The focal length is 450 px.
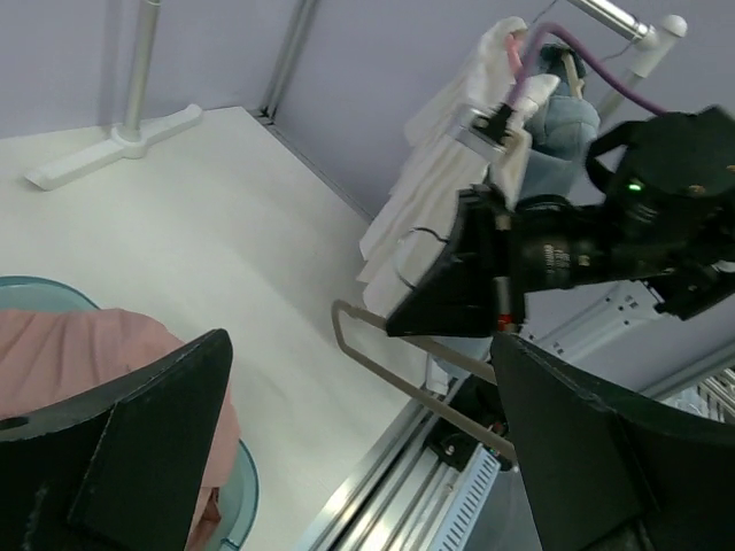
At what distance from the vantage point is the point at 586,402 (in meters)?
0.085

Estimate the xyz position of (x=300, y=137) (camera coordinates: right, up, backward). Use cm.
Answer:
(-16.7, 34.6, -108.3)

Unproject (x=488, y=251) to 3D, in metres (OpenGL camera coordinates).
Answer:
(0.081, 0.019, -0.304)

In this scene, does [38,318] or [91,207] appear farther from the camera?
[91,207]

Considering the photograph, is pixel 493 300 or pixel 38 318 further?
pixel 38 318

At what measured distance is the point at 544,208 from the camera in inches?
12.14

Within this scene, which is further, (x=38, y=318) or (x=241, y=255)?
(x=241, y=255)

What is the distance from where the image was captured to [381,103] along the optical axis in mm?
937

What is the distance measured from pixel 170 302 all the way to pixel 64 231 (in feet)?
0.573

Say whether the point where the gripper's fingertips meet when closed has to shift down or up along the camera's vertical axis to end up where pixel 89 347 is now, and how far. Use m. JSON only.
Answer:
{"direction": "down", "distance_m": 0.038}

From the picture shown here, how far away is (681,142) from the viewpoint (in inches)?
9.38

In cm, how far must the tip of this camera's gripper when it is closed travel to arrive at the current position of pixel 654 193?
19.0

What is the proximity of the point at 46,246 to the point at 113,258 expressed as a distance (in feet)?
0.259

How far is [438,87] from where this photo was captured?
2.830 feet

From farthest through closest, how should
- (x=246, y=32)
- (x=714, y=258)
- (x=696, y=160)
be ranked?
(x=246, y=32), (x=714, y=258), (x=696, y=160)

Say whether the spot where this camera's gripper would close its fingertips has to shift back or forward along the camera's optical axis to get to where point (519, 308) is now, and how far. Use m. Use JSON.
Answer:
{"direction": "forward", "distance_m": 0.158}

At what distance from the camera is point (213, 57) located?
85.5 centimetres

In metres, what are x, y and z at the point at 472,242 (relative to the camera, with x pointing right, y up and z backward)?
(0.072, 0.026, -0.313)

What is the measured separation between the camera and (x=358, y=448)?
1.994ft

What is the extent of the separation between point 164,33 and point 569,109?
2.151 feet

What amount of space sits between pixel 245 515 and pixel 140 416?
1.276 ft

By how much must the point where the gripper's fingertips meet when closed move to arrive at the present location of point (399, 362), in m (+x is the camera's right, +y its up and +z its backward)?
(0.051, -0.117, -0.591)

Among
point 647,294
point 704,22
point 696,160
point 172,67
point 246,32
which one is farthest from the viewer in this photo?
point 246,32

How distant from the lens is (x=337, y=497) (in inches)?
21.70

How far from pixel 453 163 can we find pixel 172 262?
42.8 cm

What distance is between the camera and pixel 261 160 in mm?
920

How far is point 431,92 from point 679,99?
0.414 metres
